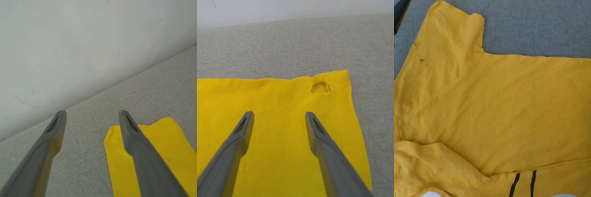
Depth estimate for the spot at pixel (x=381, y=183), please. [inches] 4 inches
which of the spot at pixel (x=263, y=92) and the spot at pixel (x=380, y=159) does the camera see from farther away the spot at pixel (x=263, y=92)
the depth at the spot at pixel (x=277, y=34), in inches? 9 inches
Quick sanity check: the spot at pixel (x=381, y=185) more than 7 inches out from the camera? (Y/N) N
Ranking the spot at pixel (x=354, y=89) and the spot at pixel (x=344, y=158) by distance from the camera, which comes out farther? the spot at pixel (x=354, y=89)
